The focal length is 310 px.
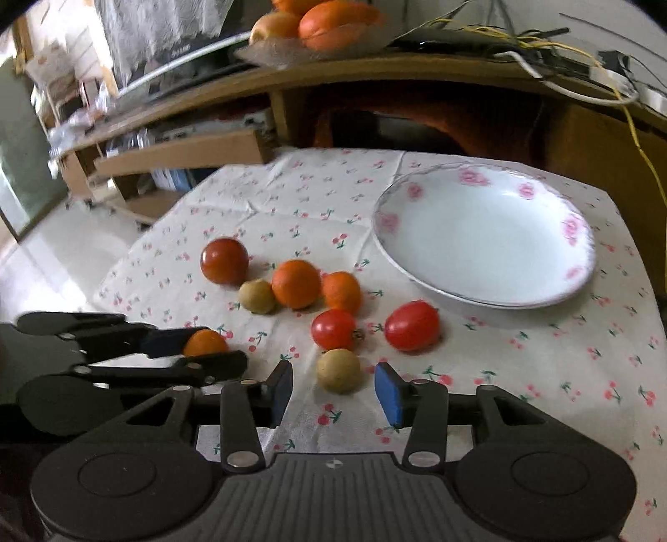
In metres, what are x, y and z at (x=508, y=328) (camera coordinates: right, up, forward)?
(0.115, -0.024, 0.184)

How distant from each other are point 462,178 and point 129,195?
3.226ft

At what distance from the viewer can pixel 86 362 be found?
11.0 centimetres

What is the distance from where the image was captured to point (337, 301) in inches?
7.97

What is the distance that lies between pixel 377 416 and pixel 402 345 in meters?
0.044

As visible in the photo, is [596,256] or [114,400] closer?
[114,400]

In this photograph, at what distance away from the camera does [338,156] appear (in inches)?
15.55

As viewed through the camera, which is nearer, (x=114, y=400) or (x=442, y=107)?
(x=114, y=400)

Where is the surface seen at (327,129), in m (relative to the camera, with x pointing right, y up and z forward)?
(-0.014, 0.252, 0.431)

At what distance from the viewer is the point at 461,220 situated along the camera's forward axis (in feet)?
0.834

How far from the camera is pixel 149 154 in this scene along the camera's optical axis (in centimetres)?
52.4

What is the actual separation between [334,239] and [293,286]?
0.083 meters

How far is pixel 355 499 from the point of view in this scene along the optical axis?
45 mm

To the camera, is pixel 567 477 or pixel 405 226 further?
pixel 405 226

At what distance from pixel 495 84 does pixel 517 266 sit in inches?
9.56

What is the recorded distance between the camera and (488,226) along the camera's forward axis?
24.4cm

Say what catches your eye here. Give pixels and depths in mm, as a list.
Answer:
- small tan round fruit (338, 370): 168 mm

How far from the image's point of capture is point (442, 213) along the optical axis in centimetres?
26.1
